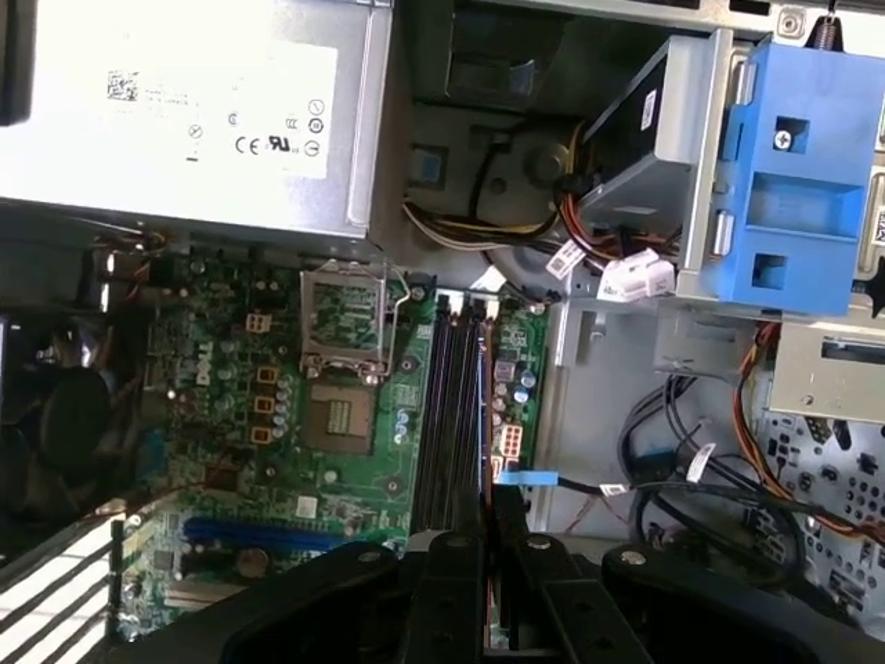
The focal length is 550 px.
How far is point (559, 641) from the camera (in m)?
0.080
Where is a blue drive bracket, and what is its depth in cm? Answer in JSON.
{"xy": [799, 134], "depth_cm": 17.4}
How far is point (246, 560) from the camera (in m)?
0.333
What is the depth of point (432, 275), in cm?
33.5
